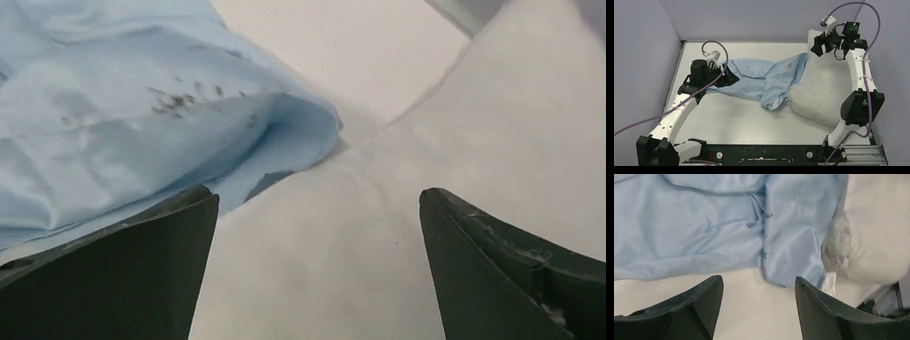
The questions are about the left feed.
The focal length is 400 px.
* **fingertip approach offset of the pillowcase at pixel (122, 106):** 0.153 m
* **the pillowcase at pixel (122, 106) horizontal side vs hand:** Left
